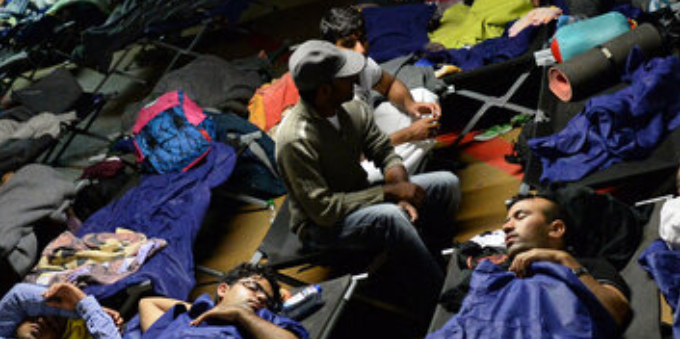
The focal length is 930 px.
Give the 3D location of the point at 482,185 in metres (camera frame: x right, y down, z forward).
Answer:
(0.80, 0.09, 5.27)

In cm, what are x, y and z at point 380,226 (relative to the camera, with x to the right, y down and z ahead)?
(18, 25, 410)

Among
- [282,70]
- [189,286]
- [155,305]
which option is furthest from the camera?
[282,70]

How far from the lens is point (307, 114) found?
4121 mm

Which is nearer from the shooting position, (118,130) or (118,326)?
(118,326)

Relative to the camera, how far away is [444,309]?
3.46 metres

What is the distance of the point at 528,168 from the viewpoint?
4561 mm

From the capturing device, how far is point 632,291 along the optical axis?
3.20 m

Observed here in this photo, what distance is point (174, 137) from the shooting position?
6.07 meters

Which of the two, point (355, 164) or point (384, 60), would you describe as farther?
point (384, 60)

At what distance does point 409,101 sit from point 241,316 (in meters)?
2.17

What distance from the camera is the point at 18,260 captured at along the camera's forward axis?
533 centimetres

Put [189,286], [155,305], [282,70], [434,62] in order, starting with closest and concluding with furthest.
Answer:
[155,305], [189,286], [434,62], [282,70]

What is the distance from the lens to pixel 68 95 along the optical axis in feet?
27.1

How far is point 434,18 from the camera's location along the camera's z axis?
672 cm

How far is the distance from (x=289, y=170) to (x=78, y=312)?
1179mm

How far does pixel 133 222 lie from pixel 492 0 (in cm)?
279

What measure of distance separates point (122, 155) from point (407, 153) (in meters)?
2.61

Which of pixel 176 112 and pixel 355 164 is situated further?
pixel 176 112

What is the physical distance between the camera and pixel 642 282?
3.22 meters

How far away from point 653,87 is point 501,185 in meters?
1.04

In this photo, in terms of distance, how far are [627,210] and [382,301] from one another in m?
1.18

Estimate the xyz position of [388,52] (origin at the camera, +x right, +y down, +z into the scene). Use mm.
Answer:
(329, -804, 6386)
